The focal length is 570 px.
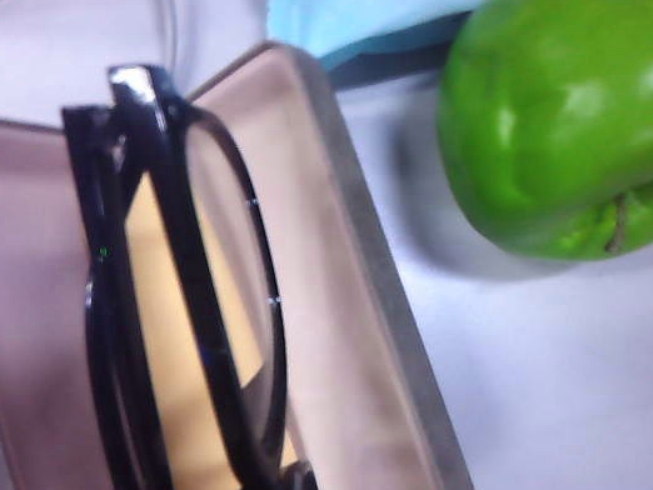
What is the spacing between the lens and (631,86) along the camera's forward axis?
11.9 cm

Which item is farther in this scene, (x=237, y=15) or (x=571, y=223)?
(x=237, y=15)

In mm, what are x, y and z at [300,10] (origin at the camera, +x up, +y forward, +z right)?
(66, 164, -7)

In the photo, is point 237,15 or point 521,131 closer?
point 521,131

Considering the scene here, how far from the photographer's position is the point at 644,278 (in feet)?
0.629

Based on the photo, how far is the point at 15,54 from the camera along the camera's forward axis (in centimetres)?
18.4

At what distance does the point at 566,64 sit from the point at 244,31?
109 millimetres

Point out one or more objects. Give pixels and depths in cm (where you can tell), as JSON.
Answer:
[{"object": "beige-lined case", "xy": [350, 339]}, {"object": "folded glasses", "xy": [177, 339]}, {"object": "green apple", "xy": [588, 101], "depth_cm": 12.0}]

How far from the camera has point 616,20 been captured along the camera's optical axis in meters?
0.123

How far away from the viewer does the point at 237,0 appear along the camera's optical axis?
0.192 metres

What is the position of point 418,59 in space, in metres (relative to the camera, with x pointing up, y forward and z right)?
(0.063, 0.195, 0.031)

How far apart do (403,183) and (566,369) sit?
0.266 ft

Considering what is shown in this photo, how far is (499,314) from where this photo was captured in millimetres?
186

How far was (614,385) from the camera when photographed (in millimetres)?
186

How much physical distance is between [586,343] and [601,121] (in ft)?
0.305

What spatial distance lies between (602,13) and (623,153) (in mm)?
31

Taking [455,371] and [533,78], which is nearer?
[533,78]

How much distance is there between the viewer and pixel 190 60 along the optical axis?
188mm
